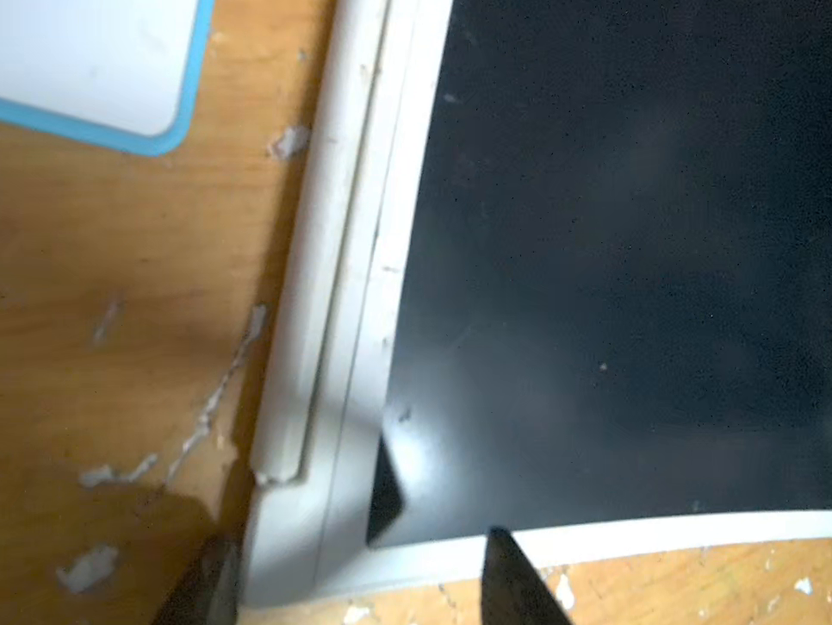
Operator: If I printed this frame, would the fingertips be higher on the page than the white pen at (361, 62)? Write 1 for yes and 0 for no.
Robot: 0
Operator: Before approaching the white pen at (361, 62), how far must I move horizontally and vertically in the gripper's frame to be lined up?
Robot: right 0.3 cm; up 6.7 cm
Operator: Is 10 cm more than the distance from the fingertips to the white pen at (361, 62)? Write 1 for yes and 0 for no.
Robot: 1
